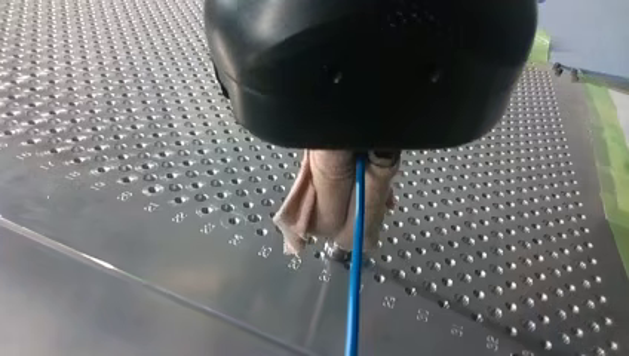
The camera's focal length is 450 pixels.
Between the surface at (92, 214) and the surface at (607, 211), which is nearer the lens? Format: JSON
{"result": "surface at (92, 214)"}
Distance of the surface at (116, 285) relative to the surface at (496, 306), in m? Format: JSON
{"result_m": 0.217}
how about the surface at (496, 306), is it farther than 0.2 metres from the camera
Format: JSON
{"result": true}
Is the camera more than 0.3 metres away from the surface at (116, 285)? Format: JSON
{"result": false}
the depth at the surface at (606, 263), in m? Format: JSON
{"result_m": 0.331}
